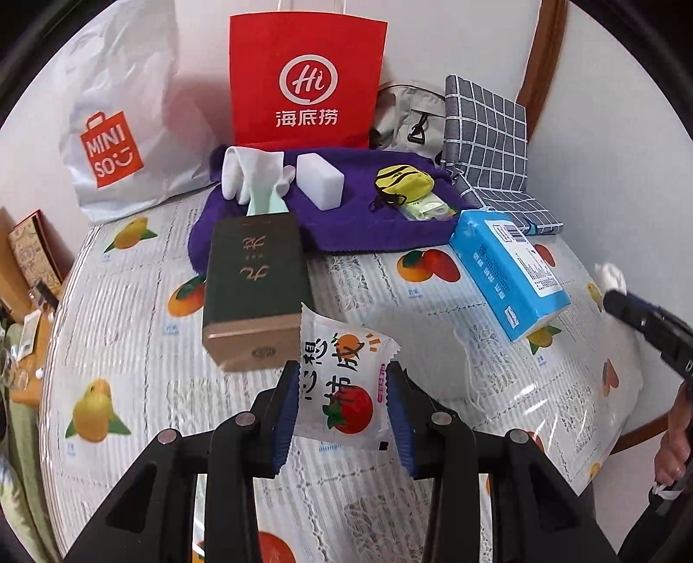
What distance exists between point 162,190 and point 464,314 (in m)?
0.424

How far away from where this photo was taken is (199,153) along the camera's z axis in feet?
0.996

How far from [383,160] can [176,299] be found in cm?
38.6

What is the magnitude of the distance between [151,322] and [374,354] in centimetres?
22.2

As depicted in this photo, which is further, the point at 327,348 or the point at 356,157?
the point at 356,157

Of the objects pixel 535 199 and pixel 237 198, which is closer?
pixel 237 198

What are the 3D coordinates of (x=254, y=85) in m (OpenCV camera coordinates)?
(-0.125, -0.307, 0.271)

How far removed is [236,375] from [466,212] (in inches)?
11.78

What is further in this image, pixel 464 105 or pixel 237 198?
pixel 464 105

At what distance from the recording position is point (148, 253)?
261 millimetres

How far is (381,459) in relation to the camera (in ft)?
0.572

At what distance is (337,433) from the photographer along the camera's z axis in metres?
0.112

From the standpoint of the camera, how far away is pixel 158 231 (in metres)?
0.284

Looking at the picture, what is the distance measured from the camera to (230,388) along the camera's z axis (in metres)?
0.193

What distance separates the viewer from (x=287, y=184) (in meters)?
0.322

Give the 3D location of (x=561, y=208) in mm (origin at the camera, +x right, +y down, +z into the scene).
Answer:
(588, -246, 500)

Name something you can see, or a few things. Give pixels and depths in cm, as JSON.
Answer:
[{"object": "purple cloth", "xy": [347, 225], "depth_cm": 26.6}, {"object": "white block", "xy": [321, 180], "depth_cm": 29.9}, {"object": "yellow pouch", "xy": [401, 180], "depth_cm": 31.5}, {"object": "printed sachet", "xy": [342, 381], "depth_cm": 11.8}]

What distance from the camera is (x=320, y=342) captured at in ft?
0.418
